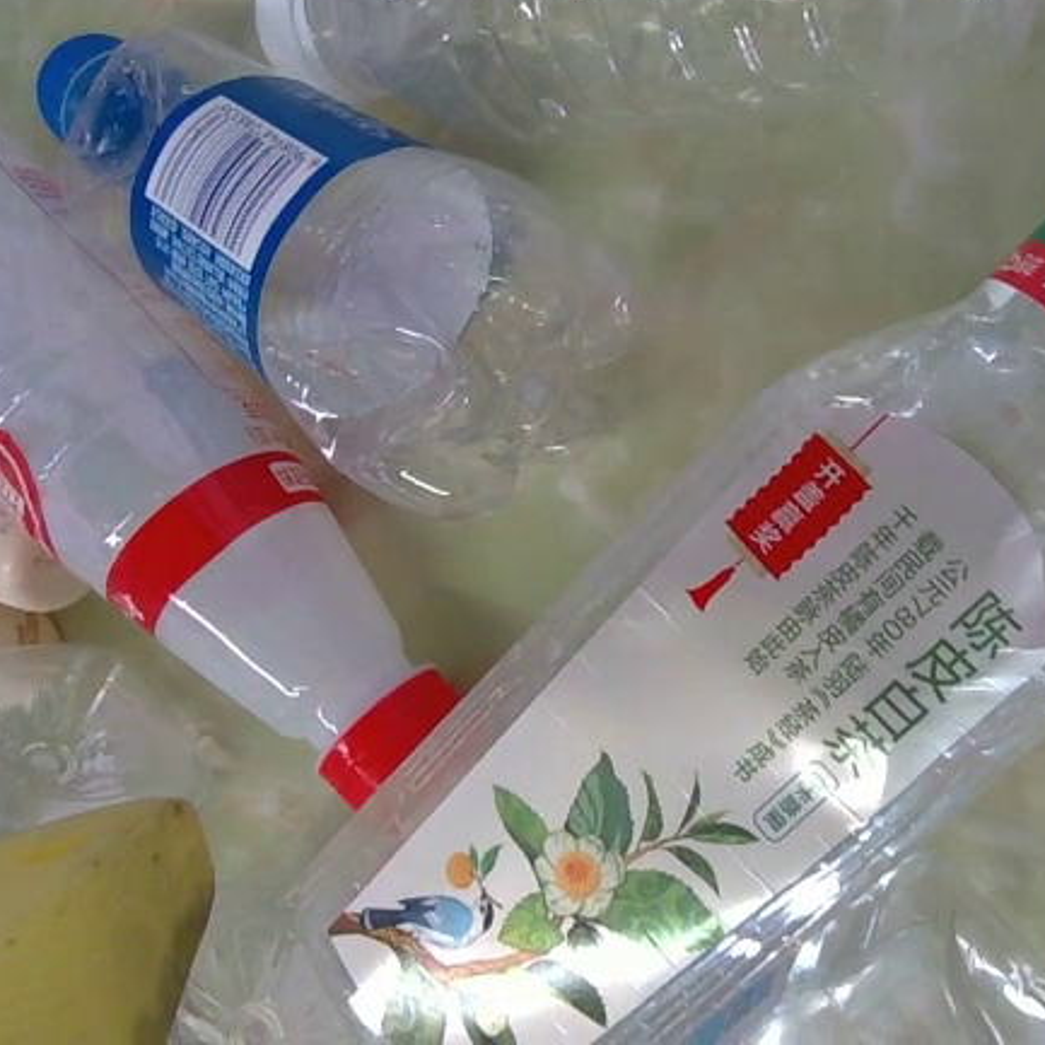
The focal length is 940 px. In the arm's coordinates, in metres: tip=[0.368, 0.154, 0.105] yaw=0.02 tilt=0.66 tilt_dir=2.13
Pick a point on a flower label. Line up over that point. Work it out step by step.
Flower label: pixel (826, 633)
Going straight down, the gripper lands at: (763, 771)
Error right in the picture ≈ 0.009 m
Error up in the picture ≈ 0.018 m
Picture right, in the arm's axes = (cos(yaw), sin(yaw)) = (cos(0.02), sin(0.02)) = (1.000, 0.020)
Picture up, in the arm's axes = (-sin(yaw), cos(yaw)) = (-0.020, 1.000)
Move = error right * picture right + error up * picture up = 0.009 * (1.000, 0.020) + 0.018 * (-0.020, 1.000) = (0.009, 0.018) m
Target = tip + move = (0.368, 0.154) + (0.009, 0.018) = (0.377, 0.172) m
Length of the move = sqrt(0.009^2 + 0.018^2) = 0.02012 m
Already lined up (within 0.02 m)? 0.02012 >= 0.02, so no
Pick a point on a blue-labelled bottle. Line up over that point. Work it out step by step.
Blue-labelled bottle: pixel (409, 290)
Going straight down, the gripper lands at: (763, 771)
Error right in the picture ≈ -0.061 m
Error up in the picture ≈ 0.074 m
Picture right, in the arm's axes = (cos(yaw), sin(yaw)) = (cos(0.02), sin(0.02)) = (1.000, 0.020)
Picture up, in the arm's axes = (-sin(yaw), cos(yaw)) = (-0.020, 1.000)
Move = error right * picture right + error up * picture up = -0.061 * (1.000, 0.020) + 0.074 * (-0.020, 1.000) = (-0.062, 0.073) m
Target = tip + move = (0.368, 0.154) + (-0.062, 0.073) = (0.306, 0.227) m
Length of the move = sqrt((-0.062)^2 + 0.073^2) = 0.096 m
Already lined up (within 0.02 m)? 0.096 >= 0.02, so no
